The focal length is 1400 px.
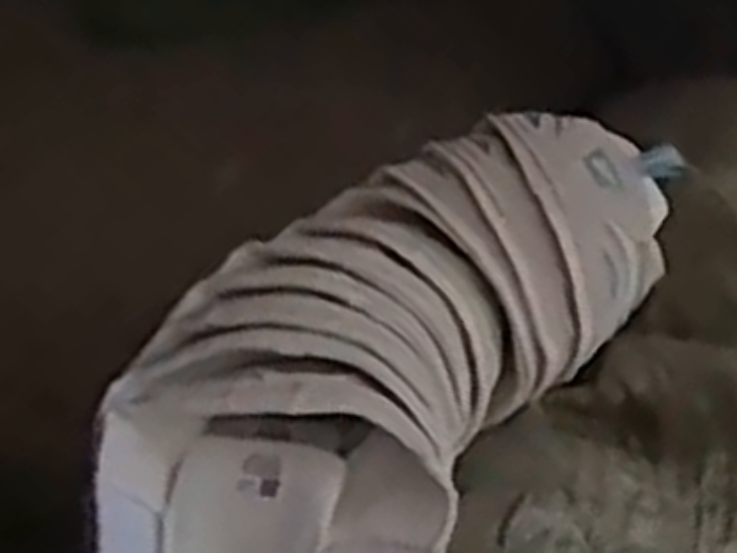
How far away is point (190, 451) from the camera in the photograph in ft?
2.36

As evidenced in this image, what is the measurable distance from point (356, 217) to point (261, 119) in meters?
1.21

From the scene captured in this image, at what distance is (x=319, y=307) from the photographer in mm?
749

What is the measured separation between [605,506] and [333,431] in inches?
5.88

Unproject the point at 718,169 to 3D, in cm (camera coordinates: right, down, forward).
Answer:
(23.1, -7.1, 90.7)

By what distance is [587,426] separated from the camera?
81.9 centimetres

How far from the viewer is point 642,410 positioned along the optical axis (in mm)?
807

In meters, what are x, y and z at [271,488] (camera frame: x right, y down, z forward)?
(-0.048, 0.107, 0.717)

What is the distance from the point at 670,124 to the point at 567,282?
270 mm

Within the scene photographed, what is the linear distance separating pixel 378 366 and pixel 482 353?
0.270 ft

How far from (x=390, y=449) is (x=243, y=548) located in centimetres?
8.9

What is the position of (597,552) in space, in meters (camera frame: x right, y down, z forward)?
(0.117, 0.140, 0.701)

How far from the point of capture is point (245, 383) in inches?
27.81

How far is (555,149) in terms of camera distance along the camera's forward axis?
0.81m

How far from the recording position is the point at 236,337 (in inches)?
28.45

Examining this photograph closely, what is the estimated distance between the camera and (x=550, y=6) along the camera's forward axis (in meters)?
2.10

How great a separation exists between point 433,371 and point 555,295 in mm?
93

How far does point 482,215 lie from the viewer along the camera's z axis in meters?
0.80
